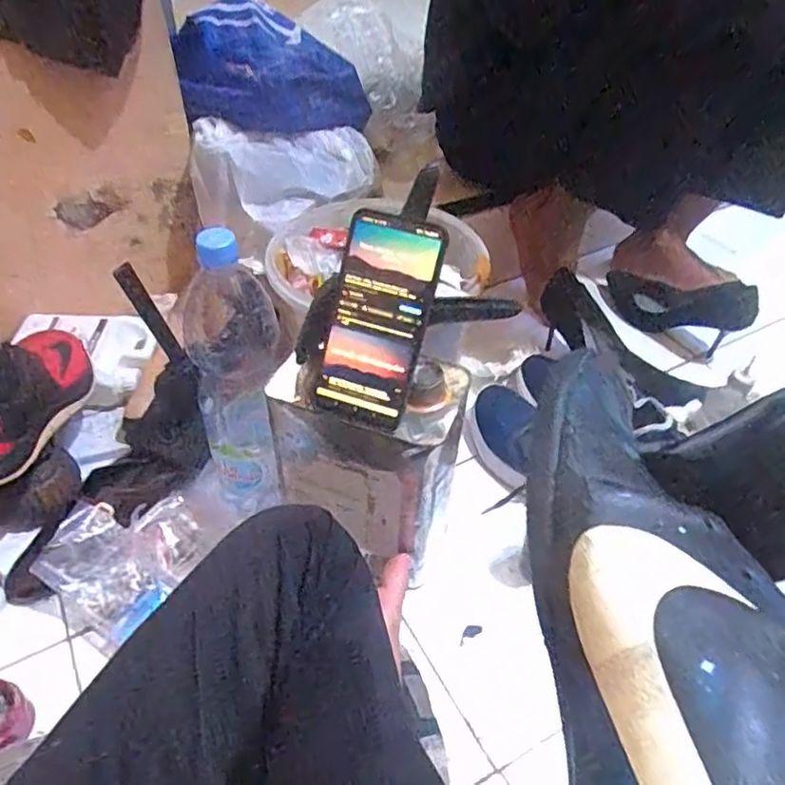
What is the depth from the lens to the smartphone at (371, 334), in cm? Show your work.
Edges: (402, 216), (354, 418)
True size parallel to the image plane ≈ 16.9 cm
Apparent size = sqrt((402 - 354)^2 + (418 - 216)^2) = 208 px
Focal length ≈ 630 px
Distance from the camera = focal length * true size / apparent size = 630 * 16.9 / 208 = 51.2 cm
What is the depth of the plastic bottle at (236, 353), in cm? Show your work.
Edges: (205, 228), (273, 505)
True size parallel to the image plane ≈ 28.5 cm
Apparent size = sqrt((273 - 205)^2 + (505 - 228)^2) = 285 px
Distance from the camera = focal length * true size / apparent size = 630 * 28.5 / 285 = 63.0 cm
